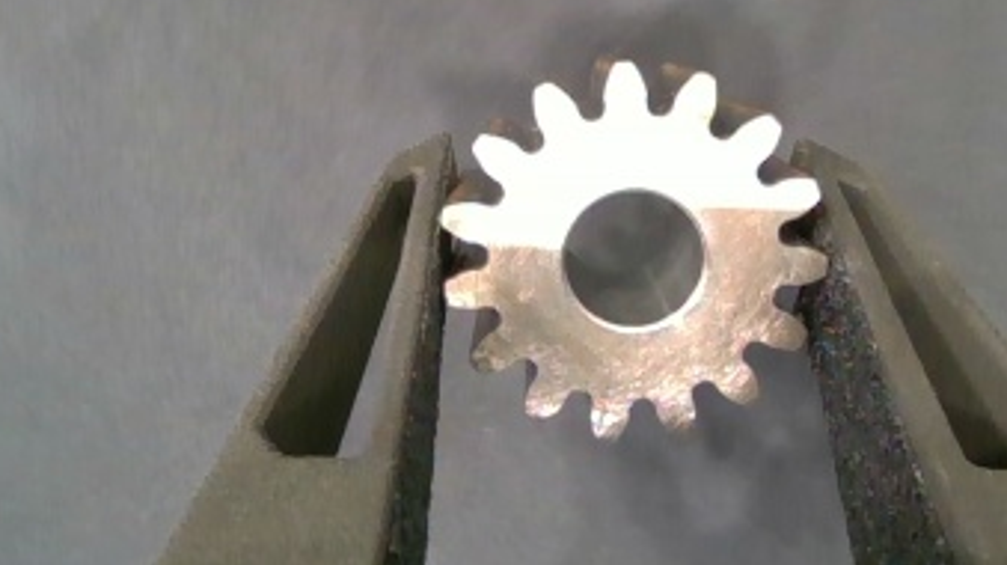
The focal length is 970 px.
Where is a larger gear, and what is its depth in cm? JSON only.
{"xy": [628, 153], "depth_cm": 10.2}
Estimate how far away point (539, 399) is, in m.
0.108
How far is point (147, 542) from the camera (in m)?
0.193
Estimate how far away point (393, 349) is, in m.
0.087
